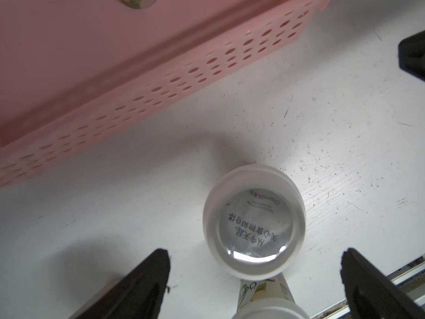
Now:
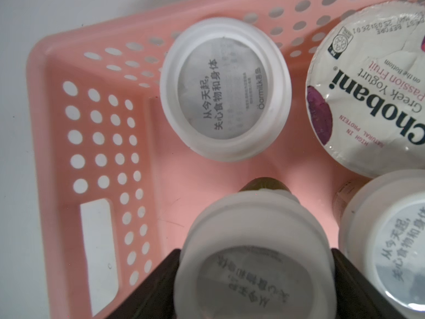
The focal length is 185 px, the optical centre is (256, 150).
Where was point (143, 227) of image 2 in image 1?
out of view
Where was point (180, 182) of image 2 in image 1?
out of view
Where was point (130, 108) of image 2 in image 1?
out of view
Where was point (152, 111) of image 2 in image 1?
out of view
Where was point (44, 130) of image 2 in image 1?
out of view
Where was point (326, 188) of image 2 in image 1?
out of view
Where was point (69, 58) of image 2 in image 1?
out of view
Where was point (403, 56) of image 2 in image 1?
out of view
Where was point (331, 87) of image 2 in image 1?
out of view
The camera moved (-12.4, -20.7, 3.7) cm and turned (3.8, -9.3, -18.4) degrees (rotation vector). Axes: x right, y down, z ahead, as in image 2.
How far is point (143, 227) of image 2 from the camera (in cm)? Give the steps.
Same point in image 1: out of view, so can't triangulate
Depth by eye ≈ 16.5 cm
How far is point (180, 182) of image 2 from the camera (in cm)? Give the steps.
Same point in image 1: out of view, so can't triangulate
Depth by eye ≈ 17.9 cm
